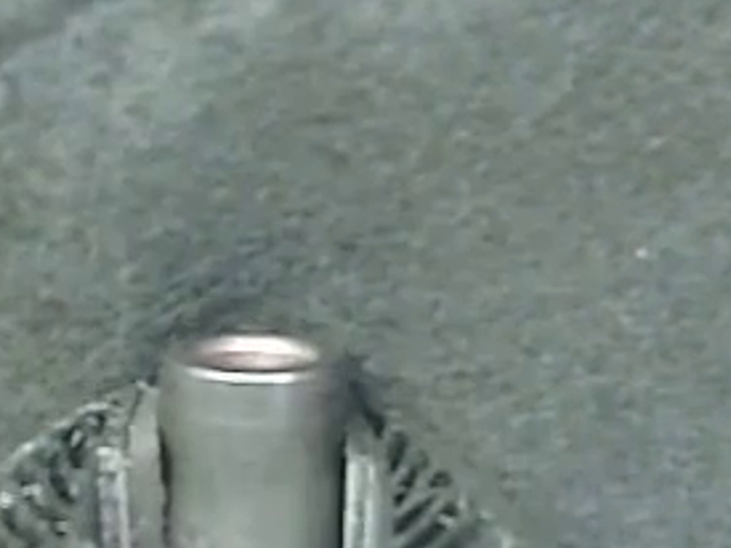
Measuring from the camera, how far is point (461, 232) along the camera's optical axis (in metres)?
0.128

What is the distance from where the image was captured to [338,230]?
0.129m

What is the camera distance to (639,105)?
12.3cm

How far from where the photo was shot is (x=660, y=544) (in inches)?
5.16

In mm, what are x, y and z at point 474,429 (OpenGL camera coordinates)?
(12, -17, -131)

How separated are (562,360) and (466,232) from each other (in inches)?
0.67

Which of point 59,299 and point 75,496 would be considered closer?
point 75,496

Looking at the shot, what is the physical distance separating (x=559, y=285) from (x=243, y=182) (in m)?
0.035

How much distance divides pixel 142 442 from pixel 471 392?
0.036m

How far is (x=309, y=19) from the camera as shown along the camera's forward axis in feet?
0.411

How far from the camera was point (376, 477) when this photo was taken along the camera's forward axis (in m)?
0.115

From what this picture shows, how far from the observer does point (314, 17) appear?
0.125 m

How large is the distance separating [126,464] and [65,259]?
2.9 cm

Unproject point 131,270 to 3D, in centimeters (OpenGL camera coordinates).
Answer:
(-2.6, 0.0, -13.1)

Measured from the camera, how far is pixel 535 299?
0.128 m

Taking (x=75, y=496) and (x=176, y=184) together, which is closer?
(x=75, y=496)

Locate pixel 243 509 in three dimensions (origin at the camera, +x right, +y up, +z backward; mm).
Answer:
(-12, -23, -117)

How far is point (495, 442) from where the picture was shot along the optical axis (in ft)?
0.431

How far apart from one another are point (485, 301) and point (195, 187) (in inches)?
1.32
